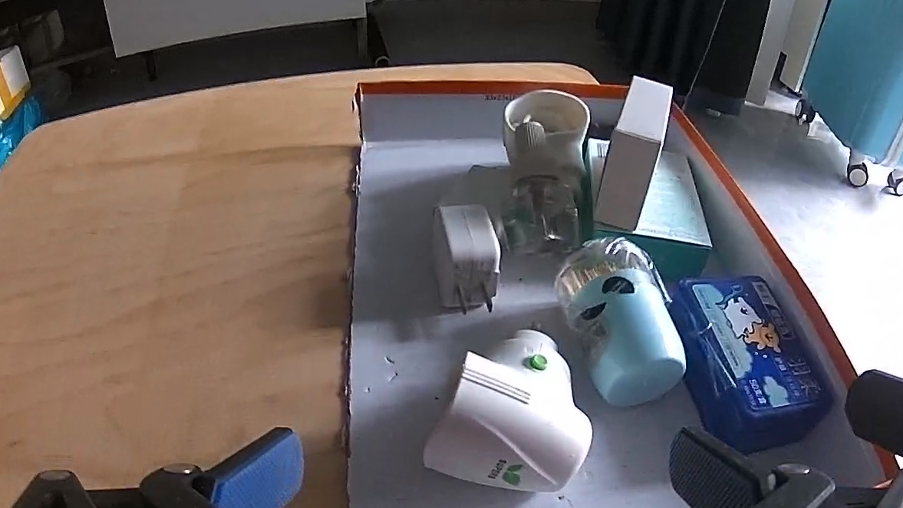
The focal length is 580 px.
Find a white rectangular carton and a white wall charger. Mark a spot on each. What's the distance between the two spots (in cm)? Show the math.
White rectangular carton: pixel (634, 155), depth ≈ 27.0 cm
White wall charger: pixel (466, 255), depth ≈ 26.6 cm
Offset across the image ≈ 9.7 cm
Depth offset = 27.0 - 26.6 = 0.4 cm
Distance = √(offset across the image² + depth offset²) = √(9.7² + 0.4²) = 9.7 cm
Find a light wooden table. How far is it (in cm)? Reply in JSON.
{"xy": [130, 270], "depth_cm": 29.6}
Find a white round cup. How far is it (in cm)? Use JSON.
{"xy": [546, 128], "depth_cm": 35.1}
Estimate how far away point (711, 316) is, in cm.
25.6
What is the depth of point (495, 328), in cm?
28.2
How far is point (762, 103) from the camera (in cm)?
133.8
